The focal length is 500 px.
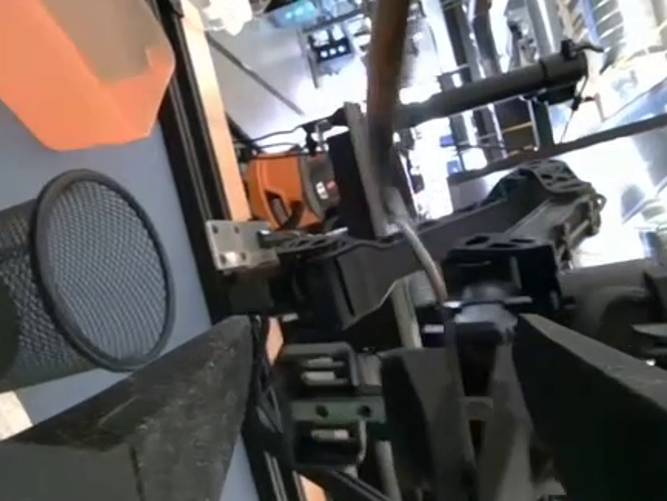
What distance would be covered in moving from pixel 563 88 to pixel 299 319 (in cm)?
66.7

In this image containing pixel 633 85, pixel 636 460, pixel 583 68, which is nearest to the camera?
pixel 636 460

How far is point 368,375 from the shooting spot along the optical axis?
0.715ft

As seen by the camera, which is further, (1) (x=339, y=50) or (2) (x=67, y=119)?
(1) (x=339, y=50)

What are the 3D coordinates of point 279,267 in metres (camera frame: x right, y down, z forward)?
(-0.053, 0.017, 0.498)

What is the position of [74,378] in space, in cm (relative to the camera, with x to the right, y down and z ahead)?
(-16.2, 8.0, 31.0)

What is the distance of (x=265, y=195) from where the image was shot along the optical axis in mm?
2620

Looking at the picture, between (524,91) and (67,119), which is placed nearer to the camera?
(67,119)

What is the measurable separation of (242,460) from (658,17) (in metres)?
4.14

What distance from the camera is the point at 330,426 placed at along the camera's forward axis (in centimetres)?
22.9

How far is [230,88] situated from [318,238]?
2.86 m

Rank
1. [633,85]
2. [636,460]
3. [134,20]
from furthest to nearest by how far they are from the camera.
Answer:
[633,85], [134,20], [636,460]

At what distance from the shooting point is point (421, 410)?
16.7 centimetres

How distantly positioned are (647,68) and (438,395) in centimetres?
414.5

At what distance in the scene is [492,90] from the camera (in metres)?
0.86

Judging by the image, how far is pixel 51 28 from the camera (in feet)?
0.90

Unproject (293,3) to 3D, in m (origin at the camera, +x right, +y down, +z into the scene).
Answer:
(-0.354, -2.185, 4.443)

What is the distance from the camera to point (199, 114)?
0.55 meters

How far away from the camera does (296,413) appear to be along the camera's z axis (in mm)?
234

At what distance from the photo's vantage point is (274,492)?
1.613ft

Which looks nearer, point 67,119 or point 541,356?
point 541,356

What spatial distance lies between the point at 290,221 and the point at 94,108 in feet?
7.91

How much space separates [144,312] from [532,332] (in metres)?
0.20
